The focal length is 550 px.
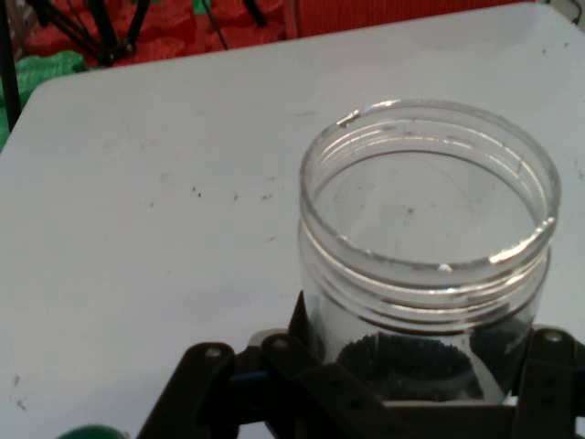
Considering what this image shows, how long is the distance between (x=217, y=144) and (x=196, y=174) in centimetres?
4.6

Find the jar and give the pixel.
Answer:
[426,257]

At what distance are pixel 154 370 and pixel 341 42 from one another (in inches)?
17.62

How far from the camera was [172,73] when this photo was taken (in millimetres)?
637

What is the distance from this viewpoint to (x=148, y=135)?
21.27 inches

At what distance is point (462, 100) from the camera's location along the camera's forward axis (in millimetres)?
515

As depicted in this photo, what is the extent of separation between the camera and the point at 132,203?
0.463m

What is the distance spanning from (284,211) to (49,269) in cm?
18.0

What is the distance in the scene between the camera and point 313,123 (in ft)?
1.703

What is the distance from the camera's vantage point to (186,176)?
482 mm

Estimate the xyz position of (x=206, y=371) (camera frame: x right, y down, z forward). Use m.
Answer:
(-0.020, 0.035, 0.129)

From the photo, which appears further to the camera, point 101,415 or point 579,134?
point 579,134

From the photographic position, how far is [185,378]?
128 mm

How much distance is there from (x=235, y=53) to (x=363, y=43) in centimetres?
15.0

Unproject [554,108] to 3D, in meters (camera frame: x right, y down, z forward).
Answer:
(0.228, -0.097, 0.486)

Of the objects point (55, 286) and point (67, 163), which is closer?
point (55, 286)

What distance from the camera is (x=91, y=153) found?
52.9 cm

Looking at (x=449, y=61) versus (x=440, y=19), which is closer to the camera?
(x=449, y=61)
